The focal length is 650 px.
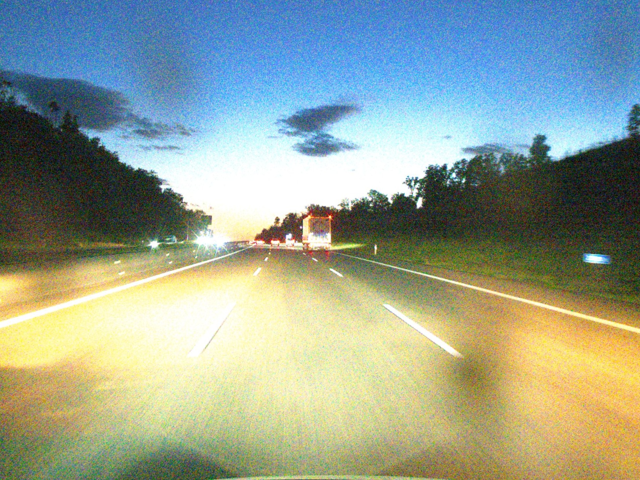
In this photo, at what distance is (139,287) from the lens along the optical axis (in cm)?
1804

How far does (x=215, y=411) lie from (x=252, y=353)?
8.70ft

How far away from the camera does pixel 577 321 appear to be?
11.5 m

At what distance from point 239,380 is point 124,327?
14.1 feet

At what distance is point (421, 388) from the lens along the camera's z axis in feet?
21.1

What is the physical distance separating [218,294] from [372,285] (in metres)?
5.17

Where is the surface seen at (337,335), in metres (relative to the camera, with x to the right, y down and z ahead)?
(0.26, 1.37, 9.71)

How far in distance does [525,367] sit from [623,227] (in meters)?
25.6

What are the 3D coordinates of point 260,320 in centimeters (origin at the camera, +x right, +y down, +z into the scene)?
(-105, 134, 1131)

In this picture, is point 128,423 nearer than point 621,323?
Yes

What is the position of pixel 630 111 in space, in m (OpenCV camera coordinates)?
(33.39, -13.18, 70.27)

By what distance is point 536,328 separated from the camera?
10.7m

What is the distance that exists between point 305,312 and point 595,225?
2516 cm

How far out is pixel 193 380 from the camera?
660 centimetres

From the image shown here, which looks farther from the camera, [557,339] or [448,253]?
[448,253]

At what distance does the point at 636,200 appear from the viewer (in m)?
32.4

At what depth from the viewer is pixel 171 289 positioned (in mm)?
17375

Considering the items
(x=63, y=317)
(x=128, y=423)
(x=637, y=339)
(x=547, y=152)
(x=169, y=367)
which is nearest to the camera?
(x=128, y=423)

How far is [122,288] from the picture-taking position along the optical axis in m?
17.4

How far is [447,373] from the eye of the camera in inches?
280

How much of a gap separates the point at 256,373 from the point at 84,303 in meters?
8.10

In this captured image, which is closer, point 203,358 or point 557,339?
point 203,358

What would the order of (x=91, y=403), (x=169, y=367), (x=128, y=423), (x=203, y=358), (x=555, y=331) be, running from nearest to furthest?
(x=128, y=423) → (x=91, y=403) → (x=169, y=367) → (x=203, y=358) → (x=555, y=331)
